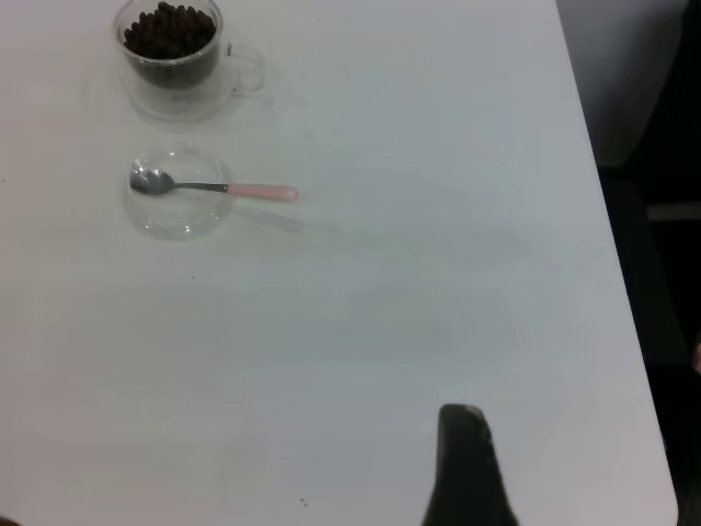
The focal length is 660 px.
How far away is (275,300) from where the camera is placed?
19.95 inches

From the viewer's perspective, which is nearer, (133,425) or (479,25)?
(133,425)

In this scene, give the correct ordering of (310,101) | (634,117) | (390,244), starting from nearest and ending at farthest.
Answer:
(390,244) → (310,101) → (634,117)

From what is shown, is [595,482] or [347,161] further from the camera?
[347,161]

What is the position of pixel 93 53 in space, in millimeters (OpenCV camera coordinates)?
(-233, -200, 623)

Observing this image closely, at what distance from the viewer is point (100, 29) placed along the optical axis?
639 millimetres

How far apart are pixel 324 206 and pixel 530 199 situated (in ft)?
0.57

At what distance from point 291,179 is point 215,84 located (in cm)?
11.6

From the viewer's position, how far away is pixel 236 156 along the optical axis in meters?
0.57

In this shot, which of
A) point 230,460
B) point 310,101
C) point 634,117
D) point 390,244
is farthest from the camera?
point 634,117

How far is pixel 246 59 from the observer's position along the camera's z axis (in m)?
0.63

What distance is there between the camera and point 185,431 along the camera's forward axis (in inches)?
17.96

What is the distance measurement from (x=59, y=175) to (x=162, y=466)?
0.858ft

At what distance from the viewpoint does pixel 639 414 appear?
18.67 inches

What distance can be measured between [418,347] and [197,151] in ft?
0.83

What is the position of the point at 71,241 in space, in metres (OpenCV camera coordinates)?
(-0.213, -0.022, 0.525)

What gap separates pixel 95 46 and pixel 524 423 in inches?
19.78

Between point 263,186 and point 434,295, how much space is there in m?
0.17

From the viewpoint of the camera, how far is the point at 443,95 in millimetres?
613

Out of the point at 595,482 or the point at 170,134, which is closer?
the point at 595,482

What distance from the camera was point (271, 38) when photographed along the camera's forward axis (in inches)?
25.21

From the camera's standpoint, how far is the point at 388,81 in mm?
619

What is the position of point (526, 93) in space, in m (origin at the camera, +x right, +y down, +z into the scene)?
(0.167, -0.162, 0.617)
